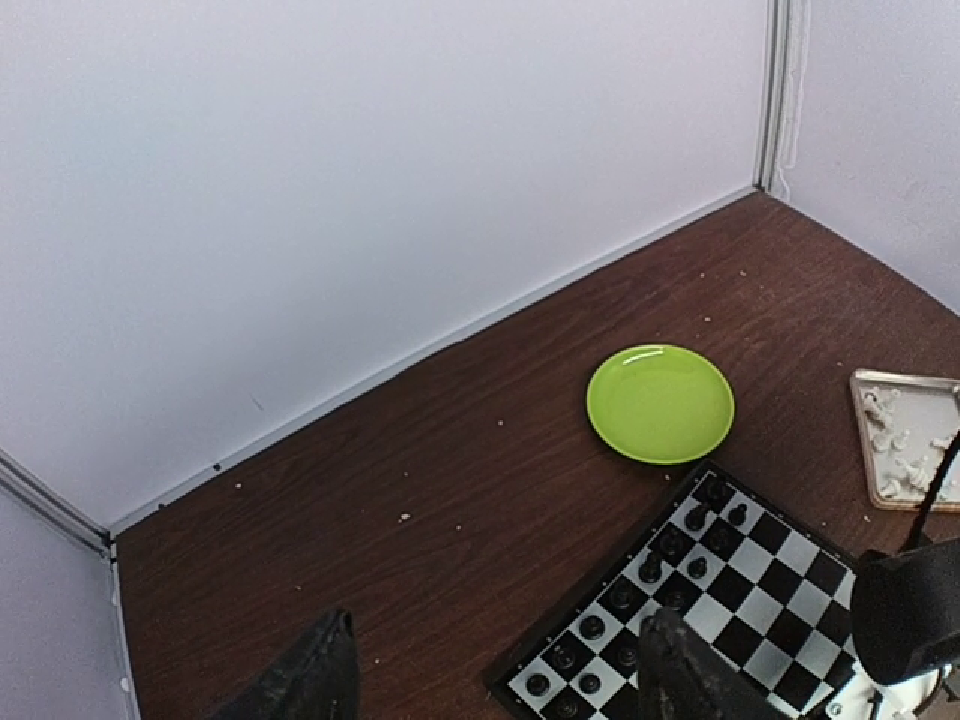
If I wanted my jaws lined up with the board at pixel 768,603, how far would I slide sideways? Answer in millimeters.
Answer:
right 217 millimeters
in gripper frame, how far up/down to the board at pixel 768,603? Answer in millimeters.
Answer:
down 219 millimeters
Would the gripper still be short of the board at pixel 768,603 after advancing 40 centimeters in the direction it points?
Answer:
no
